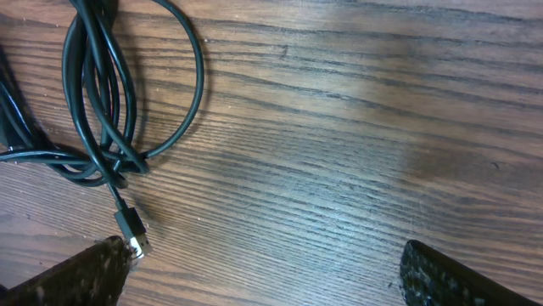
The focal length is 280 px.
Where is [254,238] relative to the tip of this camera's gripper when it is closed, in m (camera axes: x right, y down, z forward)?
(-0.008, 0.014, 0.060)

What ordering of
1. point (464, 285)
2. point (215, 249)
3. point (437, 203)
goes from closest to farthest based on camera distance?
point (464, 285) < point (437, 203) < point (215, 249)

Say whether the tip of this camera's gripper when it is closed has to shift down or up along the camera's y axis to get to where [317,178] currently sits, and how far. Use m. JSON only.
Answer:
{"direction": "up", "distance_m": 0.022}

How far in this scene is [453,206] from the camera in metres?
0.11

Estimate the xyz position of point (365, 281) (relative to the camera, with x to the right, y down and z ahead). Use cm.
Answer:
(4.9, 6.7, 14.0)

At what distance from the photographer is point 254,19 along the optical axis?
0.373ft

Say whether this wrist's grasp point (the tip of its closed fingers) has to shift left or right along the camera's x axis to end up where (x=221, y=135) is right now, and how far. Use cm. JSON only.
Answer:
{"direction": "left", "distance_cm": 2.3}

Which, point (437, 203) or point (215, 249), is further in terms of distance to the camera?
point (215, 249)

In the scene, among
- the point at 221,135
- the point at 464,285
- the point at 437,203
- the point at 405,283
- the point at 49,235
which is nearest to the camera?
the point at 464,285

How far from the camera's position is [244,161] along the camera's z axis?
0.14 meters

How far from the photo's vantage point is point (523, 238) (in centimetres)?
10.9

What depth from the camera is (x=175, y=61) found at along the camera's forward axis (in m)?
0.13

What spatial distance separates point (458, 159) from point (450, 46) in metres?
0.04

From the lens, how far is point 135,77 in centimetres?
14.3

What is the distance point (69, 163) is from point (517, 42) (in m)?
0.23

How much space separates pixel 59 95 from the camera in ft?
0.54

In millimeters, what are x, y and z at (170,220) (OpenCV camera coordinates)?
(-61, 43, 172)

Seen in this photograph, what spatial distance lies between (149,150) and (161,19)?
2.66 inches

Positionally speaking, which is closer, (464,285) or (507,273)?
(464,285)

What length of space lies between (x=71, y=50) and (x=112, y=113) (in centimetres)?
3.4

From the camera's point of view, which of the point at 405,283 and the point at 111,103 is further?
the point at 111,103

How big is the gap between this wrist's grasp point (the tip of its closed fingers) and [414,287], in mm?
48

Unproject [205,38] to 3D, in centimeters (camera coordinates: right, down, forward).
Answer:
(-2.8, -5.1, 12.3)

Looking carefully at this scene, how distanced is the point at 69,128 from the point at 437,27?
0.20 metres

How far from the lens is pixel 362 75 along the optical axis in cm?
10.8

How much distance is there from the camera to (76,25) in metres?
0.13

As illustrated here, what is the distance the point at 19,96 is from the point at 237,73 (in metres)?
0.16
